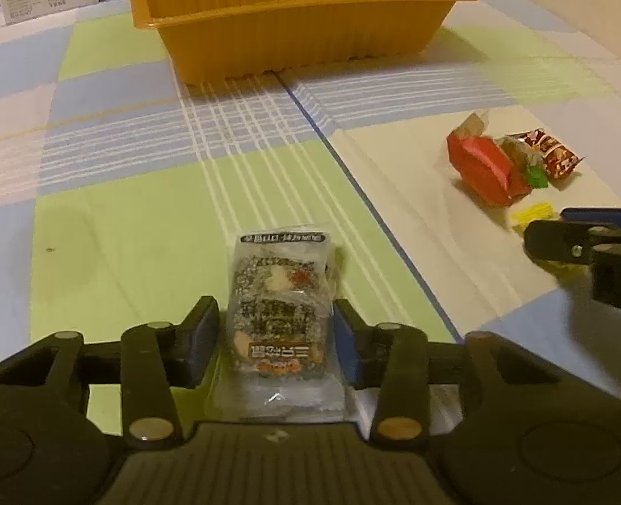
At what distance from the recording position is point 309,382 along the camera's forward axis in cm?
14.1

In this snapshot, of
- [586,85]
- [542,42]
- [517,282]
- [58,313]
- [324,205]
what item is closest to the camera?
[58,313]

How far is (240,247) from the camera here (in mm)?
170

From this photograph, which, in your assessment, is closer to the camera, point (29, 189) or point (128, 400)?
point (128, 400)

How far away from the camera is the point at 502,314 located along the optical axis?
7.13 inches

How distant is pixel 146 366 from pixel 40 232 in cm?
15.8

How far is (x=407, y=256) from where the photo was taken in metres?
0.202

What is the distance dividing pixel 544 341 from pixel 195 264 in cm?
16.6

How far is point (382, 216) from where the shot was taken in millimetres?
218

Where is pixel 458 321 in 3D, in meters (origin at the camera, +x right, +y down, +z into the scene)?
(0.066, 0.032, 0.179)

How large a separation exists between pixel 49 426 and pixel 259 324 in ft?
0.310

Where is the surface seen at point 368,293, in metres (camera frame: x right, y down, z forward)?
(0.026, 0.019, 0.187)

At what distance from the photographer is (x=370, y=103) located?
0.285 meters

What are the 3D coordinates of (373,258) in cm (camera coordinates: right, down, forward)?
(3.0, 0.3, 20.0)

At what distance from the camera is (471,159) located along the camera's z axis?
0.666ft

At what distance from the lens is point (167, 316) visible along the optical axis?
17.2cm

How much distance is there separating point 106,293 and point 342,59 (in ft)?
0.834

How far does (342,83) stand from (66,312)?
243mm

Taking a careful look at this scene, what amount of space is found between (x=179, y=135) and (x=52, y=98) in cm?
12.9

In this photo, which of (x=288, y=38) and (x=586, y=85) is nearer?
(x=288, y=38)

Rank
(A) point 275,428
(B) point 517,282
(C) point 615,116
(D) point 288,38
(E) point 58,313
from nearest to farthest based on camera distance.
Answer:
(A) point 275,428 → (E) point 58,313 → (B) point 517,282 → (D) point 288,38 → (C) point 615,116

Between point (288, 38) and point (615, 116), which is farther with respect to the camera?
point (615, 116)

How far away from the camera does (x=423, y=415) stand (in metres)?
0.069
